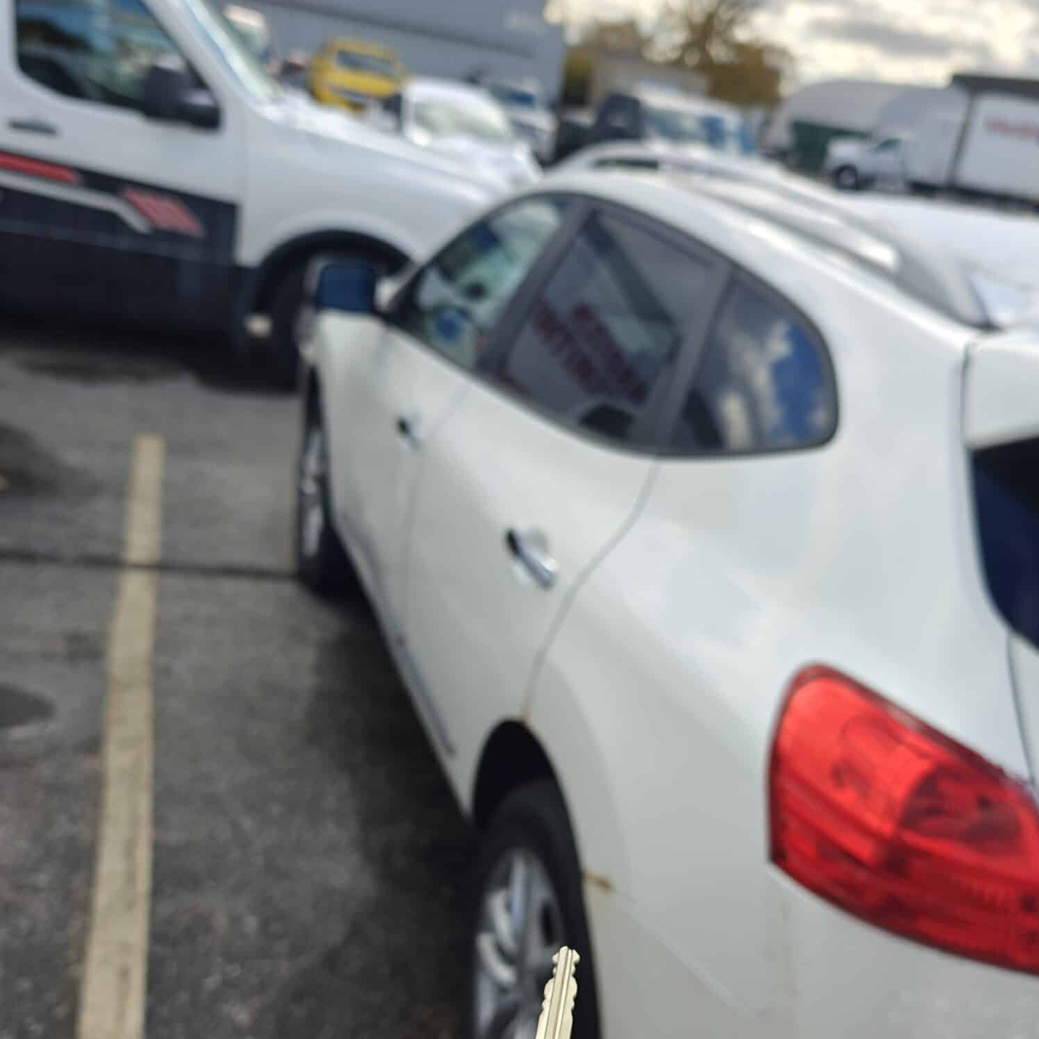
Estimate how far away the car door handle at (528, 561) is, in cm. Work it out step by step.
Opposite edges: (517, 529), (548, 590)
Physical size ≈ 11.3 cm
Size in pixels = √((548 − 517)² + (590 − 529)²) = 68 px
Focal length ≈ 1180 px
Depth = focal length × physical size ÷ size in pixels = 1180 × 11.3 ÷ 68 = 196.1 cm
